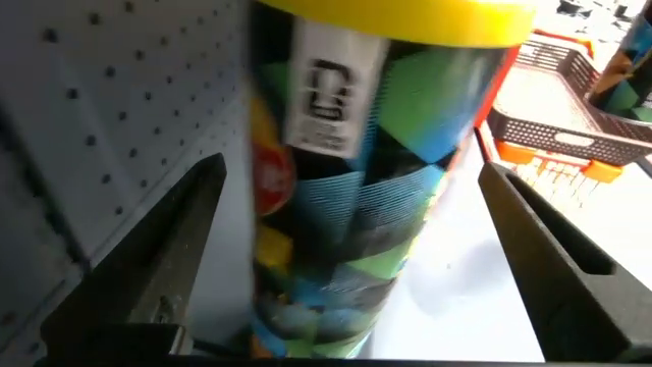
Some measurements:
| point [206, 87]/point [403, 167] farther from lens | point [206, 87] |
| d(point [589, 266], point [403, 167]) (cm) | 5 |
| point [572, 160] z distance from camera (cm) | 59 |
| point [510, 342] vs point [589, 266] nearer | point [589, 266] |
